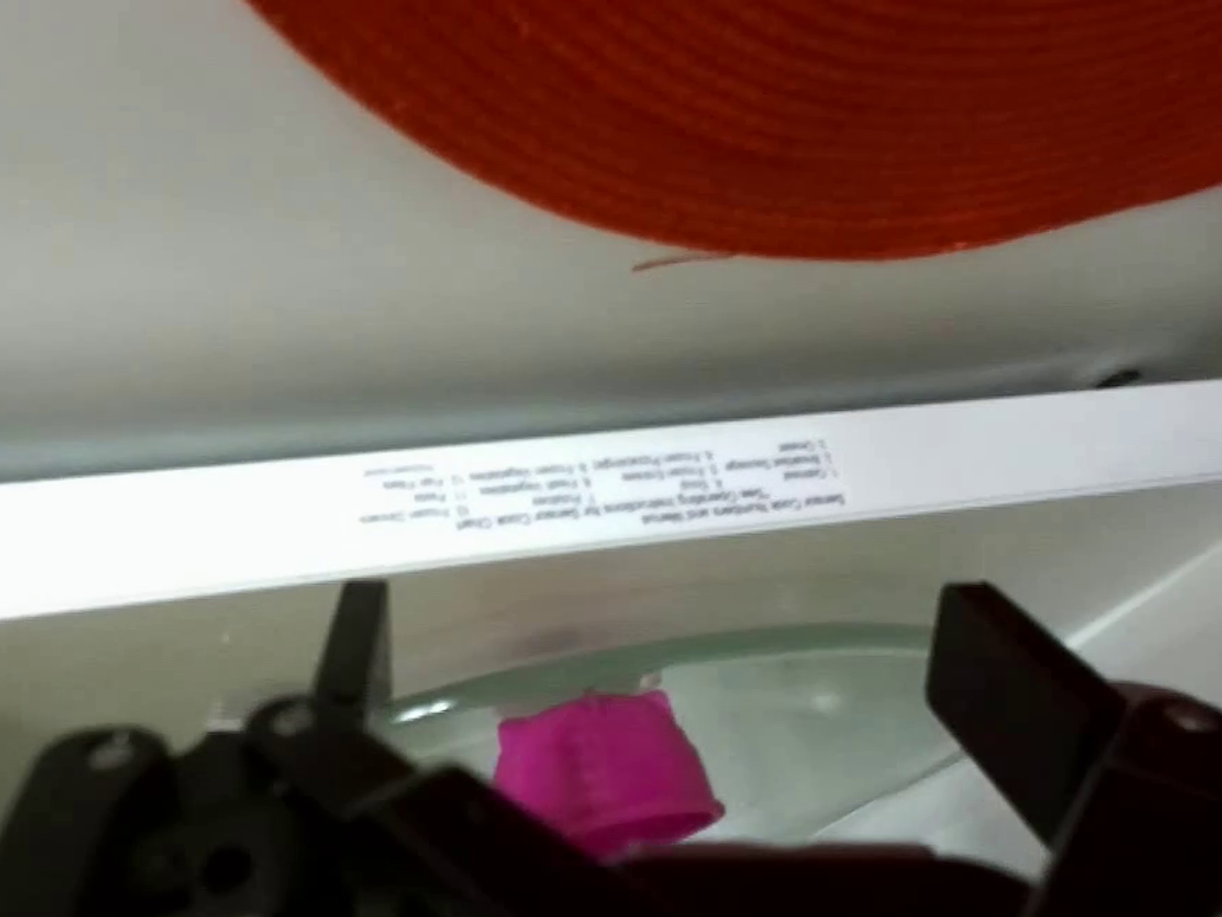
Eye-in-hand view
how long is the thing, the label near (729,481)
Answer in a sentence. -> I'd say 4.7 inches.
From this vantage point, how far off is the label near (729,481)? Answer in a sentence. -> The camera is 9.8 inches from the label near (729,481).
